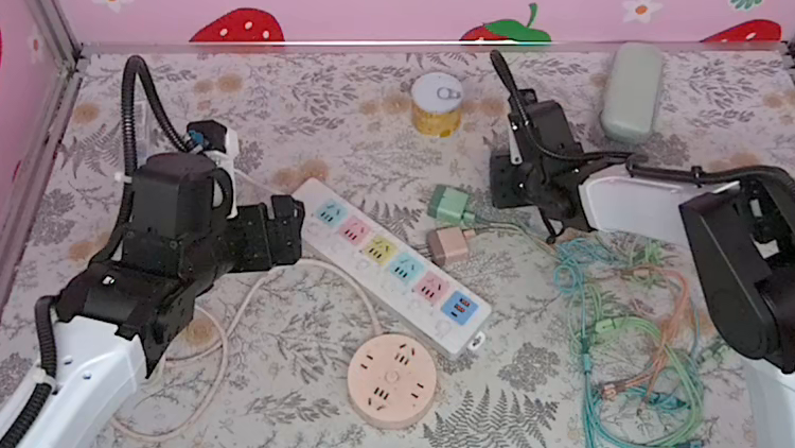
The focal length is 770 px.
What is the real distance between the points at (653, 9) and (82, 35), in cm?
92.0
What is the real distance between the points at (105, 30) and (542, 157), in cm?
76.8
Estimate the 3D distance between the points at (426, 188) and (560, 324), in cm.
25.6
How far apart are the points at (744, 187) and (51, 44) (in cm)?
104.5
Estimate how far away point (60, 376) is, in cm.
50.8
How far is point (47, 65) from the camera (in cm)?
124.3
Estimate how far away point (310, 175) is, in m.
1.080
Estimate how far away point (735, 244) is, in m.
0.582
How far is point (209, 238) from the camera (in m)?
0.688
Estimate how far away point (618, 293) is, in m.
0.970
